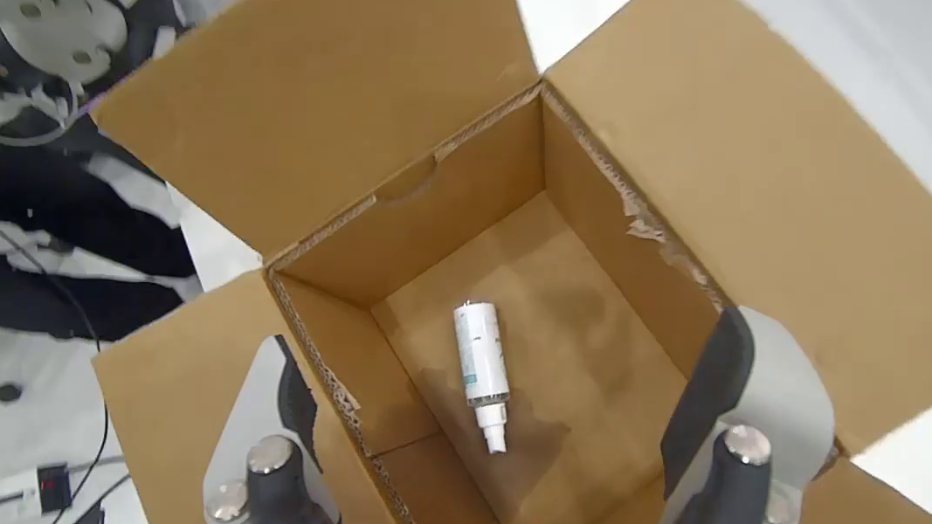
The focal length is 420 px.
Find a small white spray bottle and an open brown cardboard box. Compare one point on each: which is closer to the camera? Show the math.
Small white spray bottle: pixel (478, 359), depth ≈ 37.2 cm
Open brown cardboard box: pixel (757, 180), depth ≈ 24.2 cm
Compare the depths: 24.2 < 37.2
Closer to the camera: open brown cardboard box
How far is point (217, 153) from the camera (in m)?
0.224
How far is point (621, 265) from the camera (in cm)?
36.1
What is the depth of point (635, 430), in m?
0.382
